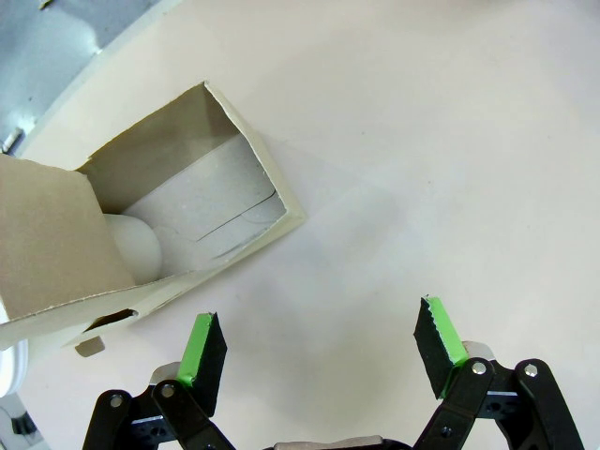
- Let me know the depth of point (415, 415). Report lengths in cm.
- Roughly 22.1 cm
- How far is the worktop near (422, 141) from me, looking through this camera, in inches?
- Roughly 9.3 in
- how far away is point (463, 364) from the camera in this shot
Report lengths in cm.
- Roughly 9.0 cm
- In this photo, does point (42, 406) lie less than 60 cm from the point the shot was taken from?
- Yes
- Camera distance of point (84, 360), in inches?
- Roughly 10.5 in
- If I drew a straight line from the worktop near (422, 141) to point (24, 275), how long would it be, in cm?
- Roughly 25.1 cm
